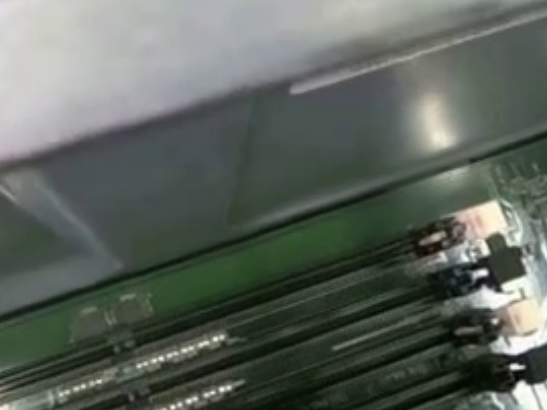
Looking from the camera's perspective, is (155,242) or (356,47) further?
(155,242)

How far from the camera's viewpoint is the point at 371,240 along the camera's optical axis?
0.598ft

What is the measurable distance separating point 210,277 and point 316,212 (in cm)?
2.8

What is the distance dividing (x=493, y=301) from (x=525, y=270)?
0.065 ft

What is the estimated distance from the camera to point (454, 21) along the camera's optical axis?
0.03 meters

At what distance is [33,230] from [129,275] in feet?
0.17

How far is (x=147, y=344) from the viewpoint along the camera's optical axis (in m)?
0.17

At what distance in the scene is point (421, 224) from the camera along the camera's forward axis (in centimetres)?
18.4

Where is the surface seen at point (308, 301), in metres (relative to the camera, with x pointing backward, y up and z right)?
(-0.179, -0.021, 0.007)

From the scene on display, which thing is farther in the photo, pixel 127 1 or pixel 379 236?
pixel 379 236

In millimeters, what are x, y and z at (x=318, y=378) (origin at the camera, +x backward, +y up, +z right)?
(-176, -37, 9)

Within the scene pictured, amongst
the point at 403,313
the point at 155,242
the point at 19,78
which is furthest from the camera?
the point at 403,313

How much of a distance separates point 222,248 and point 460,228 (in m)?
0.05

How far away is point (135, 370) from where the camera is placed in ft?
0.57

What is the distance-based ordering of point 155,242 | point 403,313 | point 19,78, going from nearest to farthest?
point 19,78 → point 155,242 → point 403,313

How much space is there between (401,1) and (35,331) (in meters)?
0.16

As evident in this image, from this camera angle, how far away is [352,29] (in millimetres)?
32

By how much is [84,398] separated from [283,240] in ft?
0.18

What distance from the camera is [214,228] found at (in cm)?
16.3

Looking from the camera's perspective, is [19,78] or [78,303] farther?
[78,303]

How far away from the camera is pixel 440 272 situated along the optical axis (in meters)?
0.18

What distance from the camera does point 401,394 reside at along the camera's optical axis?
0.18m

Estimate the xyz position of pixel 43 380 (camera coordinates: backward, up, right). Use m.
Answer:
(-0.172, -0.037, -0.049)
